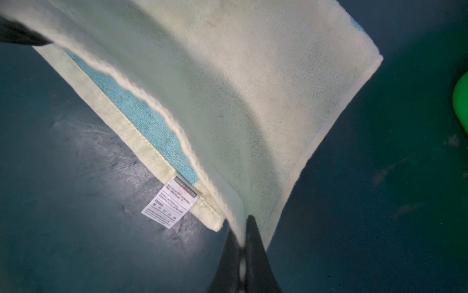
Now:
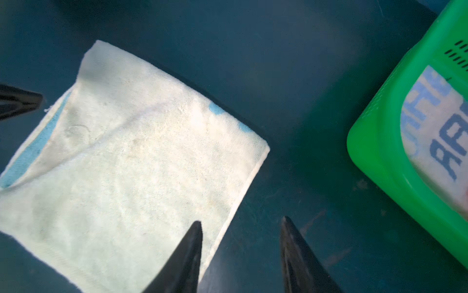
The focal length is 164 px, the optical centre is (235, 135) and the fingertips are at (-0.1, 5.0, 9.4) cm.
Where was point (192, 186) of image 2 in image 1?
[280, 81]
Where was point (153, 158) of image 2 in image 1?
[238, 35]
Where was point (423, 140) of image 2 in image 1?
out of view
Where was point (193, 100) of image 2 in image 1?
out of view
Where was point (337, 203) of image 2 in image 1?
[424, 154]
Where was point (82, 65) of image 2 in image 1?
out of view
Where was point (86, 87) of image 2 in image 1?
out of view
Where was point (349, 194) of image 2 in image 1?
[437, 148]
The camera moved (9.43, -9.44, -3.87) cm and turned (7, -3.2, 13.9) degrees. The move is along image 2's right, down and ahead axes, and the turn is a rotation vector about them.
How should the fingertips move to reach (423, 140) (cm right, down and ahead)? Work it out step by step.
Match in image 1: out of view, so can't triangulate
Depth by eye ≈ 19.3 cm
Right of the camera = (x - centre x) · depth / focal length = (423 - 235) · 19.3 / 164 = 22.1 cm
Down from the camera = (y - centre y) · depth / focal length = (140 - 135) · 19.3 / 164 = 0.6 cm
Offset = (right, down, depth) - fingertips = (22.1, 0.6, 19.3) - (-0.1, 5.0, 9.4) = (22.2, -4.4, 9.9) cm
Is that point where the fingertips would close? no
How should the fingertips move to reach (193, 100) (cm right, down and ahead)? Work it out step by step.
Match in image 1: out of view, so can't triangulate
Depth by eye ≈ 20.9 cm
Right of the camera ≈ -5.3 cm
Down from the camera ≈ -4.2 cm
Offset = (right, down, depth) - fingertips = (-5.3, -4.2, 20.9) - (-0.1, 5.0, 9.4) = (-5.2, -9.2, 11.5) cm
Is that point where the fingertips would close? no
